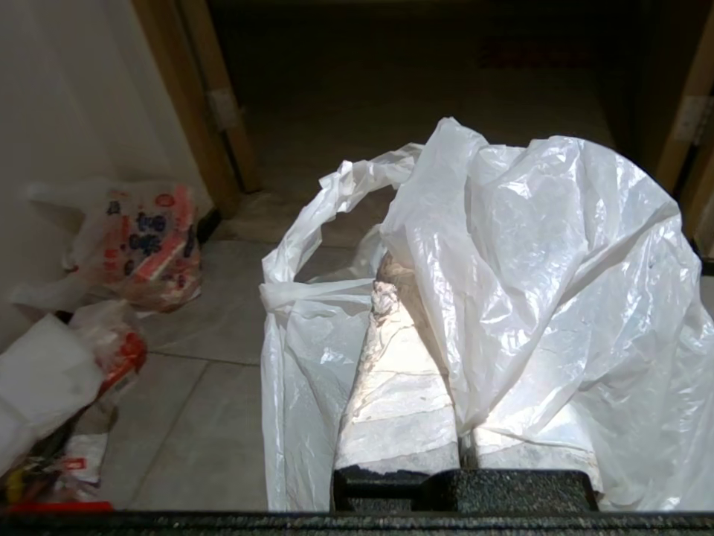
- farther from camera (the point at (589, 109) vs the point at (704, 228)): The point at (589, 109).
- est. distance the point at (178, 258) to the point at (302, 155): 0.640 m.
- the point at (80, 278) observed depth: 1.017 m.
